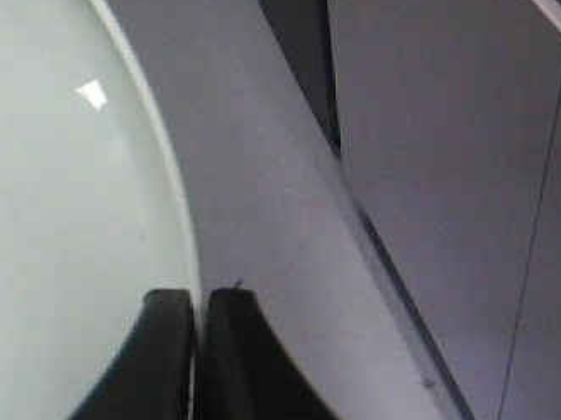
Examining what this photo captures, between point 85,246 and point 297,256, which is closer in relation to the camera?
point 85,246

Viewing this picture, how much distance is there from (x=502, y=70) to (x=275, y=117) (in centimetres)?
98.1

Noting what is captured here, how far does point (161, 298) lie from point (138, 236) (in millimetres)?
43

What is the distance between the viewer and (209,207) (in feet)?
4.714

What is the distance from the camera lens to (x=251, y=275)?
133.4 cm

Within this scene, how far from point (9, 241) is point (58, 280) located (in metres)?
0.013

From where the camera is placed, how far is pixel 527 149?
0.592 metres

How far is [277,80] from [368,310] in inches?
21.40

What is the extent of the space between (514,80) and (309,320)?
0.749m

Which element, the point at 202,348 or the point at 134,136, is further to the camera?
the point at 134,136

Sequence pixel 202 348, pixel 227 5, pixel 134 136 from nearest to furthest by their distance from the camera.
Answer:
pixel 202 348 → pixel 134 136 → pixel 227 5

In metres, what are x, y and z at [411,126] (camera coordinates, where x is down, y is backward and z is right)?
(-0.084, -0.847, 0.129)

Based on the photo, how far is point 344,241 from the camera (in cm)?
134.8

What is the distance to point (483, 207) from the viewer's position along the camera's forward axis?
0.722 metres

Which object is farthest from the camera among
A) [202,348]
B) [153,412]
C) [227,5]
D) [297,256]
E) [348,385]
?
[227,5]

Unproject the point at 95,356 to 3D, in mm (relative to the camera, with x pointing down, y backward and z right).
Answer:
(27, -153, -34)

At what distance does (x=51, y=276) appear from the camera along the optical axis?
6.13 inches

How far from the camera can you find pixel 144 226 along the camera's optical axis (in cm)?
15.3

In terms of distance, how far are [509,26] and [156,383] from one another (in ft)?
1.655

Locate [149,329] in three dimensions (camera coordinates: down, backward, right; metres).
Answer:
(0.014, -0.102, -0.016)

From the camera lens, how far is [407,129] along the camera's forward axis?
2.809 feet

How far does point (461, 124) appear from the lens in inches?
27.52

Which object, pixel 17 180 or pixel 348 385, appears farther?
pixel 348 385
